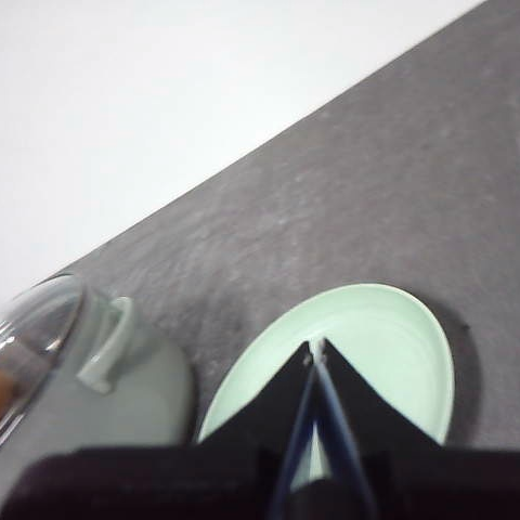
Q: Tell me the sideways offset of the lid near 10,358 relative to the end effector.
A: 288 mm left
Q: How far must I push the gripper forward so the fingertips line up with the lid near 10,358?
A: 283 mm
Q: Robot, how far up or down in your own frame do you need to shift to line up with the lid near 10,358?
A: 182 mm down
